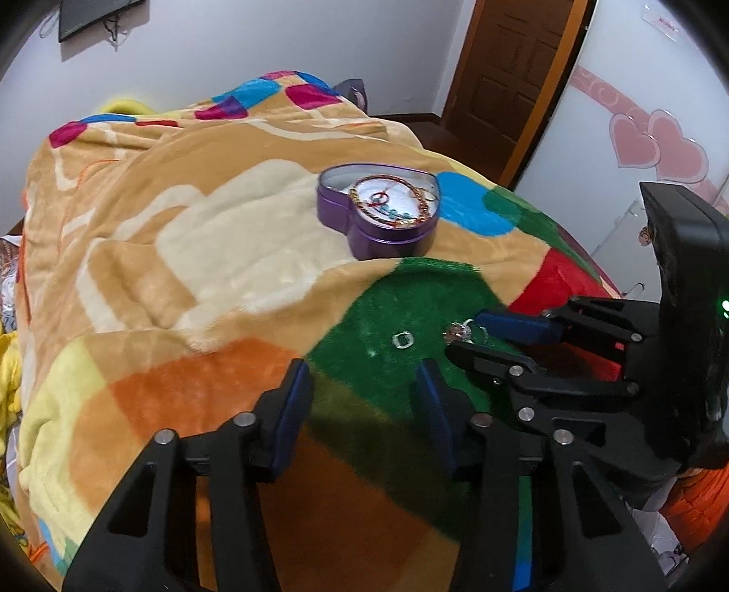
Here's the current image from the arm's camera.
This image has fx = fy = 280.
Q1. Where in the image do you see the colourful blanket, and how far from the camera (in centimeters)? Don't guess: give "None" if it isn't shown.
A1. (212,256), 18.1 centimeters

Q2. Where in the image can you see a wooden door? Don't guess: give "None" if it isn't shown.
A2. (516,76)

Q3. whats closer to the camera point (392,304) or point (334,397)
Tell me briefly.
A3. Point (334,397) is closer.

